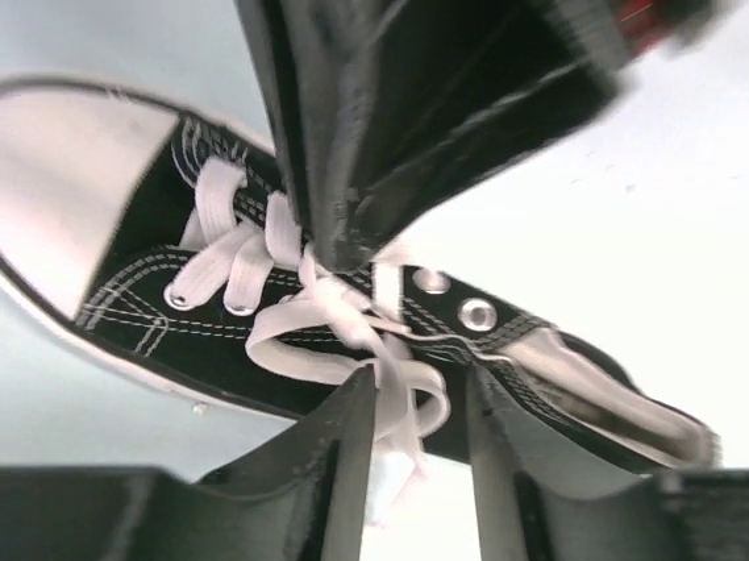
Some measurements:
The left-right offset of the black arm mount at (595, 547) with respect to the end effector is nineteen millimetres right.
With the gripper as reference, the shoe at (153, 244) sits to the left.
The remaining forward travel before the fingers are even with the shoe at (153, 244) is thirty millimetres.
